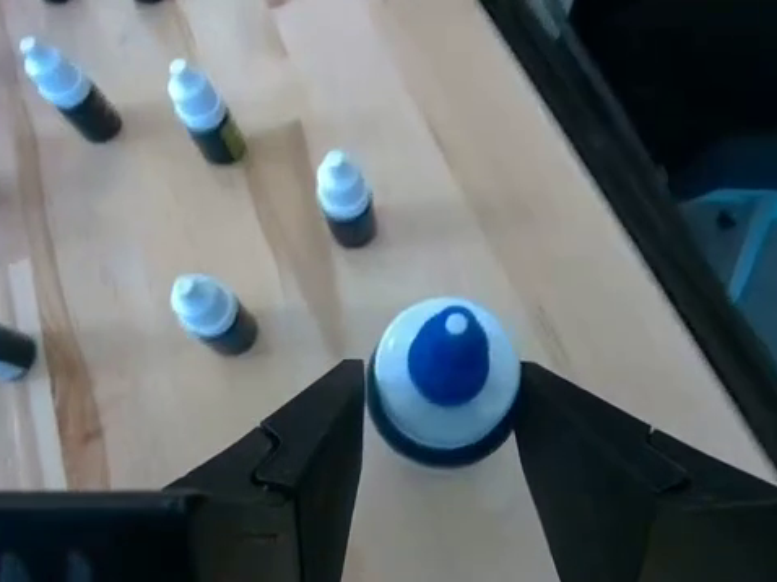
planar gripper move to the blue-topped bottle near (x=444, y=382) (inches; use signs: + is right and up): -0.1, 0.4
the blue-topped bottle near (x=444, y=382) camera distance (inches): 3.6
